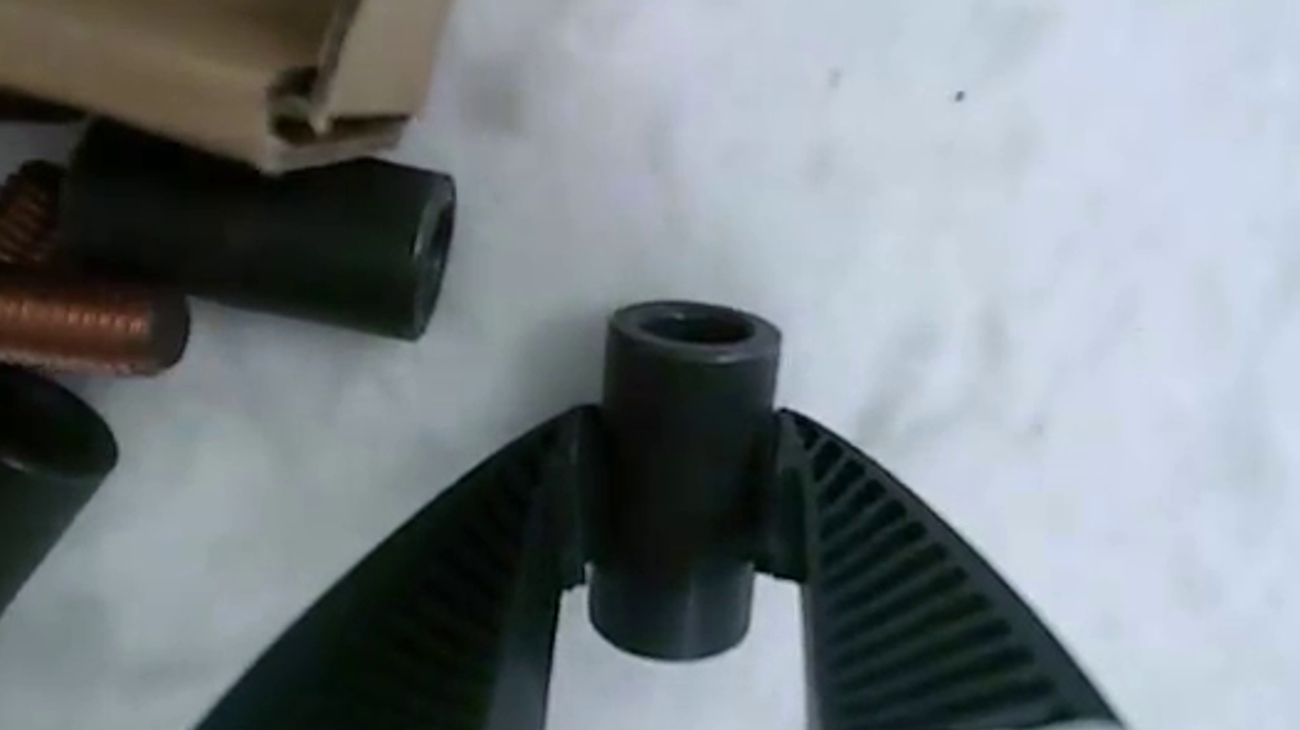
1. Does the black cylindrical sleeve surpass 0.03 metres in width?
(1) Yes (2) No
(2) No
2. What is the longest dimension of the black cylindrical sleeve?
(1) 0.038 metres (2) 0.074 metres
(1) 0.038 metres
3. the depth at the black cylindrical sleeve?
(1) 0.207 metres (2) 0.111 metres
(2) 0.111 metres
